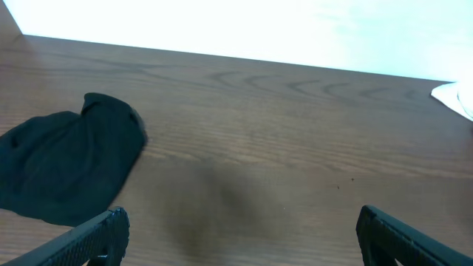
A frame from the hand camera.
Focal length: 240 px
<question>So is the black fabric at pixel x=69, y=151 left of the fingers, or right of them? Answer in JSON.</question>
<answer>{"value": "left"}</answer>
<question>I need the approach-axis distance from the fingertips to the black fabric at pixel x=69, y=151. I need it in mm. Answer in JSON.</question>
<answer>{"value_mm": 247}</answer>
